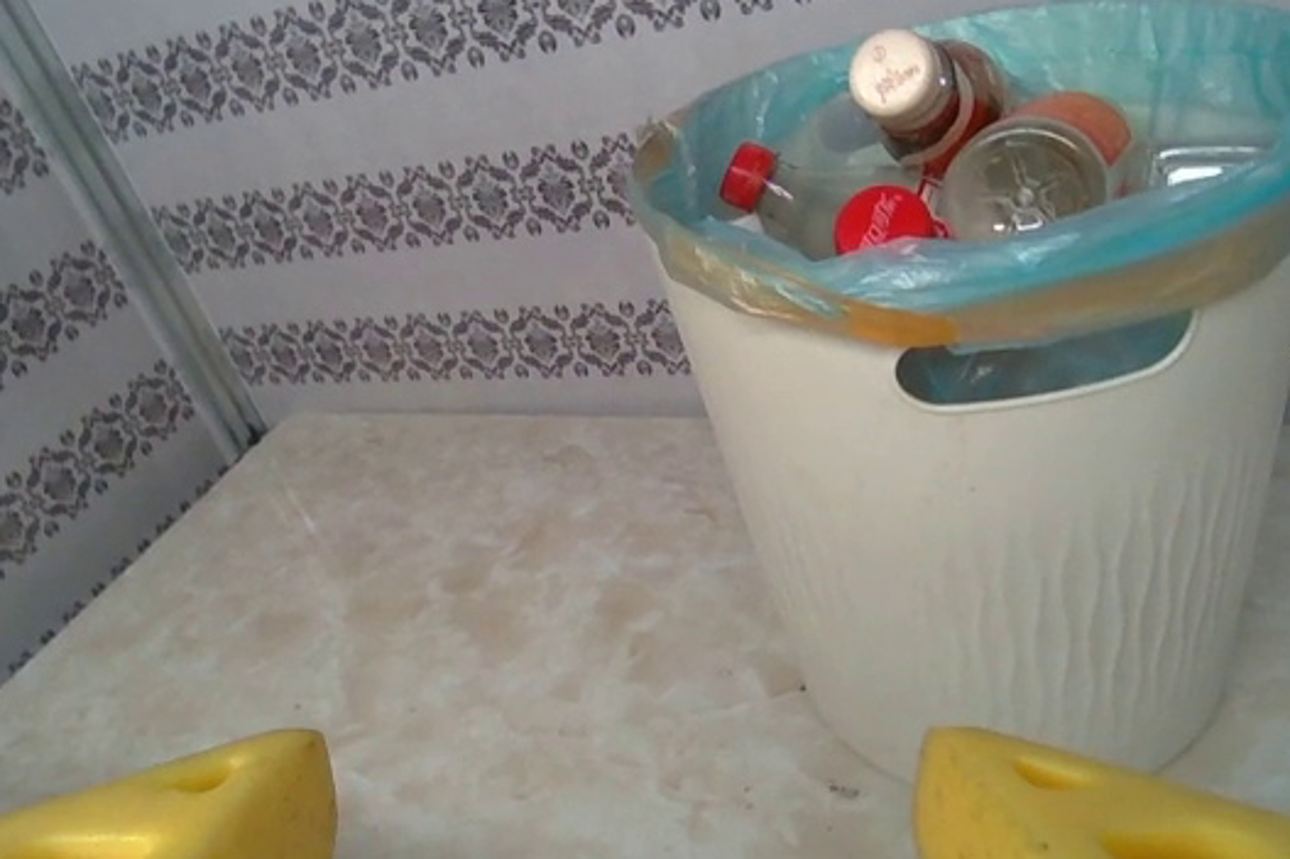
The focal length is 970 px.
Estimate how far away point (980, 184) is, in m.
0.353
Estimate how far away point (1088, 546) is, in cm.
34.3
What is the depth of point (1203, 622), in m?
0.392
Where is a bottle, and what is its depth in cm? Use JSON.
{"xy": [1061, 155], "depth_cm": 34.0}
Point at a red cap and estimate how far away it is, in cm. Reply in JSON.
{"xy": [750, 170], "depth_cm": 44.6}
